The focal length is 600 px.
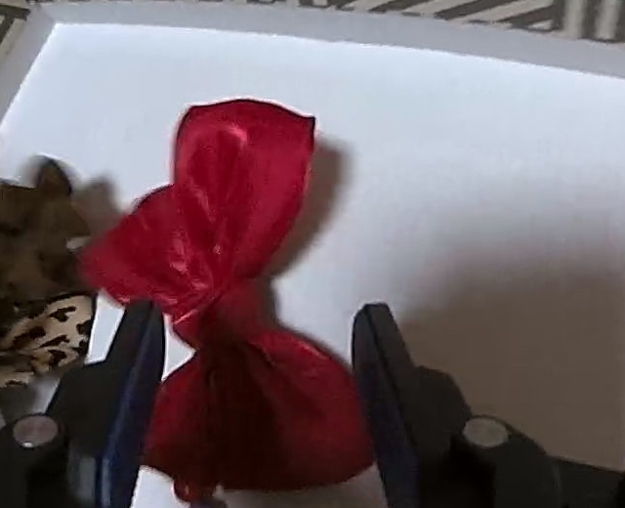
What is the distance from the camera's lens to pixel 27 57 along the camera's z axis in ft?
0.767

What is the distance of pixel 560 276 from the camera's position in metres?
0.156

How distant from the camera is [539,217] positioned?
163mm

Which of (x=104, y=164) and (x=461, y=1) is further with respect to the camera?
(x=104, y=164)

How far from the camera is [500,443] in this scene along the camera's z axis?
0.263ft

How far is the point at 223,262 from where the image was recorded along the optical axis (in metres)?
0.156

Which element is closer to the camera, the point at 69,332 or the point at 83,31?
the point at 69,332

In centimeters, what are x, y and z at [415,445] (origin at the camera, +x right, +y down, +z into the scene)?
(1.5, 2.8, 8.2)

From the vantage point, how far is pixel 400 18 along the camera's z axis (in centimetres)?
17.8

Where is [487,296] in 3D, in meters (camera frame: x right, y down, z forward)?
(0.048, 0.013, 0.160)

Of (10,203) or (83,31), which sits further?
(83,31)

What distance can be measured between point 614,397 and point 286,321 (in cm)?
9.4

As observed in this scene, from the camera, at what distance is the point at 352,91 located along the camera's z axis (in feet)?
0.628

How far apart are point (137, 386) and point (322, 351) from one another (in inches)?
3.04

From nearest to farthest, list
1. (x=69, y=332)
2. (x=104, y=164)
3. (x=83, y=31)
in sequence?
(x=69, y=332)
(x=104, y=164)
(x=83, y=31)

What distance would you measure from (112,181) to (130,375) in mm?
125

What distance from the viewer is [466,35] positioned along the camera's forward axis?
176mm

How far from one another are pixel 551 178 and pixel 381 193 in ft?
0.169

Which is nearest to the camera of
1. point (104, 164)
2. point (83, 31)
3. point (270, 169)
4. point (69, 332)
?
point (270, 169)

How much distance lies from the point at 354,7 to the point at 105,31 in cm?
11.6

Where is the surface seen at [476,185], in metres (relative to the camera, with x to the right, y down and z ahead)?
(0.048, -0.019, 0.171)

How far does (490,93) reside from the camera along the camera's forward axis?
0.178 meters

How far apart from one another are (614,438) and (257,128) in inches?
4.95
